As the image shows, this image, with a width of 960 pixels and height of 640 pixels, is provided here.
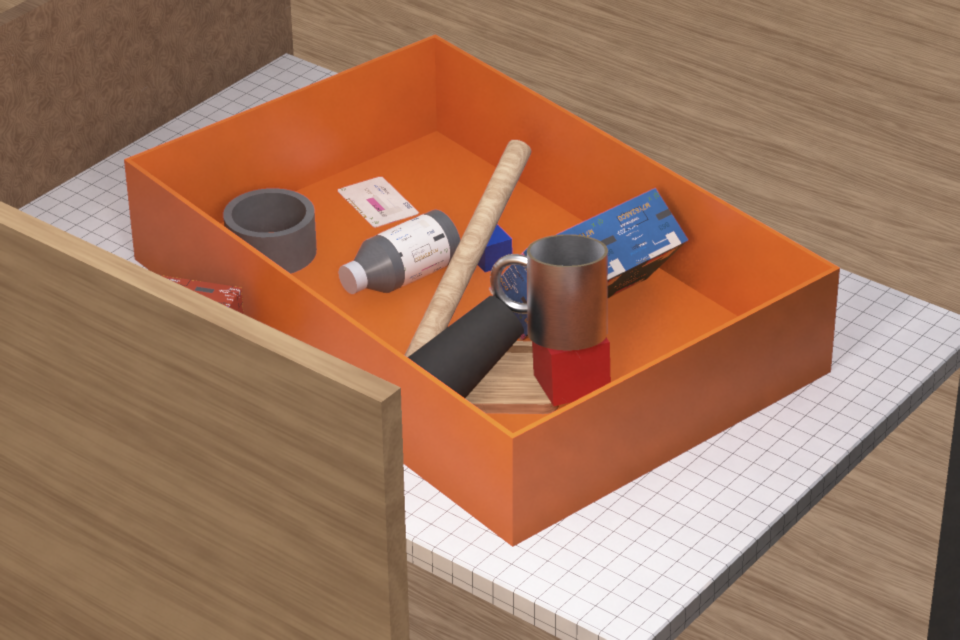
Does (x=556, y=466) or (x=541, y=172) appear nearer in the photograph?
(x=556, y=466)

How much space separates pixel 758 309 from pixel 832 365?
166 millimetres

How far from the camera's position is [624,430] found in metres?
2.210

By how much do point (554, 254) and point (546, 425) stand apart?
235 mm

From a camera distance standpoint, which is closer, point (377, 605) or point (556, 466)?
point (377, 605)

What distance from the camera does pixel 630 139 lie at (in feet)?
14.970

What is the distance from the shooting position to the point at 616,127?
15.088 ft

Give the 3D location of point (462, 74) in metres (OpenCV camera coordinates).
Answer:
(-0.019, -0.264, 2.678)

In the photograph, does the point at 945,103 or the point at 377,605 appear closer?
the point at 377,605

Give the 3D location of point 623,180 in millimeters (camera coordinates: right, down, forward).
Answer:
(145, -141, 2523)

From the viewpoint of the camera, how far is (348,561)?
170.2 cm

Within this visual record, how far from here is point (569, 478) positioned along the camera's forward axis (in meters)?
2.189

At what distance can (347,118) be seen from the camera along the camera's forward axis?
2.662 m

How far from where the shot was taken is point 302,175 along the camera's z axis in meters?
2.656

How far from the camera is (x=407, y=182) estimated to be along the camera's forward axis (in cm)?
267.2

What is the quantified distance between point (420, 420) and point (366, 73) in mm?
559

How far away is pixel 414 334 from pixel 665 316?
0.249 metres
